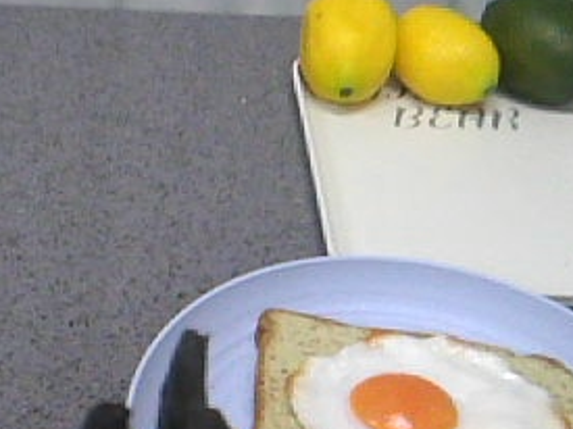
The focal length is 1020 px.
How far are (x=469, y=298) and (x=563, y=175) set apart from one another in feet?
0.562

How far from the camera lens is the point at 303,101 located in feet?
2.162

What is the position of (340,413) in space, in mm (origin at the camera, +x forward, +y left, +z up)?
(402, -21, -78)

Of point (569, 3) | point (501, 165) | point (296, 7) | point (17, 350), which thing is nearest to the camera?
point (17, 350)

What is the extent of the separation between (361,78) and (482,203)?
0.114m

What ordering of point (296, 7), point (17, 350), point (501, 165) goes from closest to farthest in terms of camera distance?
point (17, 350)
point (501, 165)
point (296, 7)

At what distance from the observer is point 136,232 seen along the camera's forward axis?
543mm

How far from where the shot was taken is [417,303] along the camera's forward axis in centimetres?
48.8

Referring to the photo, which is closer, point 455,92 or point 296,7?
point 455,92

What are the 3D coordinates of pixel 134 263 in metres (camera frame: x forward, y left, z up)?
(0.521, 0.078, -0.025)

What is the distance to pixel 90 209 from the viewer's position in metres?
0.557

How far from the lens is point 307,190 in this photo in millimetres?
593

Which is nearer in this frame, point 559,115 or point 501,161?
point 501,161

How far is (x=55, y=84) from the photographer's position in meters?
0.672

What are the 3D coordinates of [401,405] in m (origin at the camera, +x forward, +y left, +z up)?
(0.402, -0.044, -0.074)

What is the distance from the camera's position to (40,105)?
64.7 centimetres

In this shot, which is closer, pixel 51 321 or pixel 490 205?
pixel 51 321

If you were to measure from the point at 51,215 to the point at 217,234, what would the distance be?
0.302ft

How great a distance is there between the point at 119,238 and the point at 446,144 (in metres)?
0.221

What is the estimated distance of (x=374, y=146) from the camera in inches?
24.95

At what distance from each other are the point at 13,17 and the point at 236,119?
0.217m

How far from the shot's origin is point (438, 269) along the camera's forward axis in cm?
49.0

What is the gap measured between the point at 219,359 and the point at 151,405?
48mm
